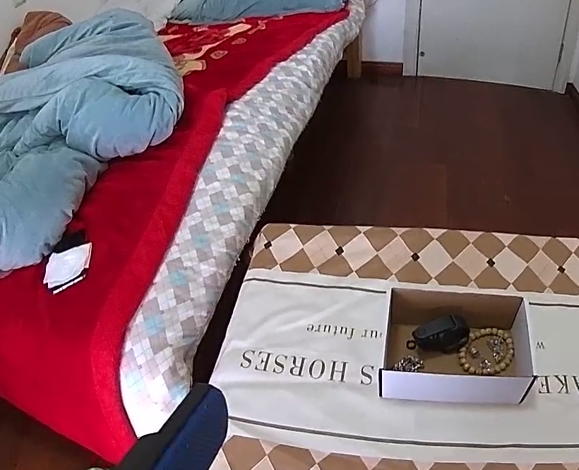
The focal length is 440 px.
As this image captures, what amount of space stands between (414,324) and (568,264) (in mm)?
290

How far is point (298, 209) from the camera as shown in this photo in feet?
4.947

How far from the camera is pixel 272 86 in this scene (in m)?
1.147

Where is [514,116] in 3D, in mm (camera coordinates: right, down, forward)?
(1054, -595, 1837)

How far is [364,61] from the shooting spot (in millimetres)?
2293

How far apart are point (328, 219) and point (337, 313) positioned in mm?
860

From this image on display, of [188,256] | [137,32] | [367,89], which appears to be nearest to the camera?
[188,256]

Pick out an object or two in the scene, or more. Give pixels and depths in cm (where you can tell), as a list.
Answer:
- wooden bead bracelet [485, 350]
- metal chain [409, 364]
- blue quilt [26, 163]
- red blanket [47, 318]: 59.7 cm
- bed [132, 177]: 85.7 cm
- open cardboard box [457, 389]: 44.6 cm

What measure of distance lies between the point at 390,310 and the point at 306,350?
126 millimetres

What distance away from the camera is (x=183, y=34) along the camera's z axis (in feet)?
5.759

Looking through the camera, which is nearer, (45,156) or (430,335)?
(430,335)

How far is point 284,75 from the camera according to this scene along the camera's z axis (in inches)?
47.62

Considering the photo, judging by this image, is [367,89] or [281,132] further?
[367,89]

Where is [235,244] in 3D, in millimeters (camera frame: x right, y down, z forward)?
(-98, 16, 778)

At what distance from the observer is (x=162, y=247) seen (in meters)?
0.703

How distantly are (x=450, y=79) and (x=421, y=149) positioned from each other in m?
0.800

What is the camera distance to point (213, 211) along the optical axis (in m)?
0.792

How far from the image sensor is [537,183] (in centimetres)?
145.1
